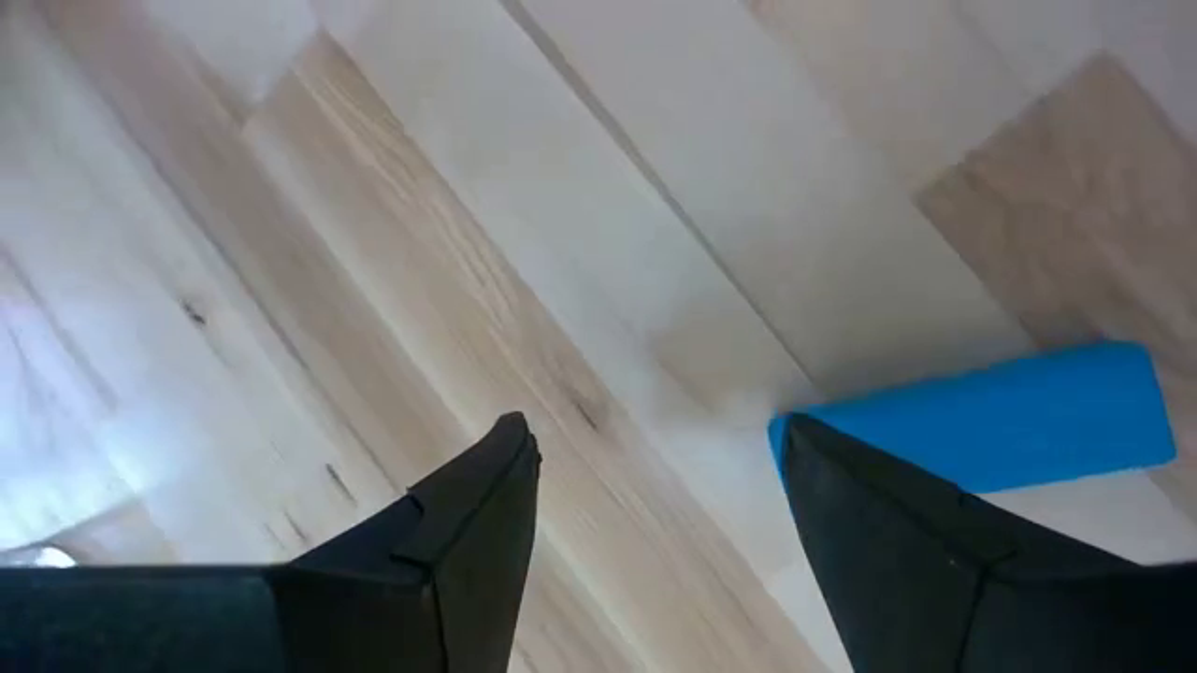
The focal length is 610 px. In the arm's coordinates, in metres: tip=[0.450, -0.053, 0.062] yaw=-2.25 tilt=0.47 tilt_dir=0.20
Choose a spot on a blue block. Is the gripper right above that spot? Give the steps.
Blue block: at (1053, 417)
Where the gripper would land: (717, 405)
Gap right in the image ≈ 0.073 m
Gap up in the image ≈ 0.002 m
Image right, in the arm's axes = (cos(yaw), sin(yaw)) = (cos(-2.25), sin(-2.25)) = (-0.628, -0.778)
Image up, in the arm's axes = (-sin(yaw), cos(yaw)) = (0.778, -0.628)
Move = gap right × image right + gap up × image up = 0.073 × (-0.628, -0.778) + 0.002 × (0.778, -0.628) = (-0.044, -0.058) m
Target = tip + move = (0.450, -0.053) + (-0.044, -0.058) = (0.406, -0.111) m
Length of the move = √((-0.044)² + (-0.058)²) = 0.073 m
Lined up (within 0.02 m)? 0.073 ≥ 0.02, so no
